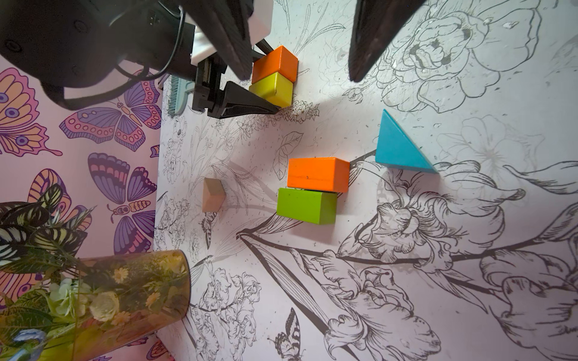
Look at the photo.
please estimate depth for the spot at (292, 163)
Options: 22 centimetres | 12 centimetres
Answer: 22 centimetres
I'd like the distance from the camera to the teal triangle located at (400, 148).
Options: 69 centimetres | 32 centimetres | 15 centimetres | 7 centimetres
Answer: 15 centimetres
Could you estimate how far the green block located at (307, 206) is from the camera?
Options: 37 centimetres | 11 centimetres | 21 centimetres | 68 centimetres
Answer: 21 centimetres
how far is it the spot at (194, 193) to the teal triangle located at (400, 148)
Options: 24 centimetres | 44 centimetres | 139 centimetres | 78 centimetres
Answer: 44 centimetres
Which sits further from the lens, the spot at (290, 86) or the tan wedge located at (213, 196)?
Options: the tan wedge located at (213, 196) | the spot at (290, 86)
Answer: the tan wedge located at (213, 196)
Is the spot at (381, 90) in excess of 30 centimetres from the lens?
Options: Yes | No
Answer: No
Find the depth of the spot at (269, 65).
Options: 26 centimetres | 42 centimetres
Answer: 26 centimetres
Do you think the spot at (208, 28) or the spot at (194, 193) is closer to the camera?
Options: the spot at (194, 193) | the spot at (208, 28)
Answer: the spot at (208, 28)
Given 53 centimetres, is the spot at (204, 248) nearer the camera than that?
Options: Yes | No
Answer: Yes
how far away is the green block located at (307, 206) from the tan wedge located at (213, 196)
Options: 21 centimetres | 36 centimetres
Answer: 21 centimetres
